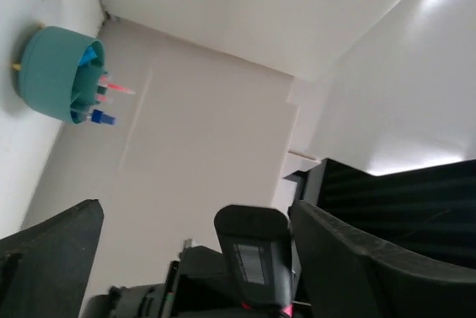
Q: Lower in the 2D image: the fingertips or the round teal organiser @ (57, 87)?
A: the fingertips
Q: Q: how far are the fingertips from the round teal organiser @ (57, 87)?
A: 43.1 cm
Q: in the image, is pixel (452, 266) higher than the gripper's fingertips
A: no
